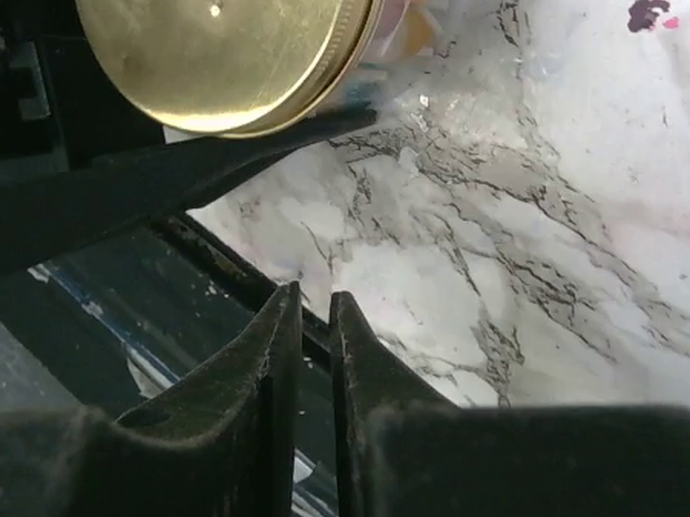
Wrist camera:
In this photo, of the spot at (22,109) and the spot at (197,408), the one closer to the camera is the spot at (197,408).
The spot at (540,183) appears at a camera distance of 17.4 centimetres.
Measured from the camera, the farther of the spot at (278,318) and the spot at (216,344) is the spot at (216,344).
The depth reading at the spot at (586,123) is 16.3 centimetres.
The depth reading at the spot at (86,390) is 32.3 centimetres.
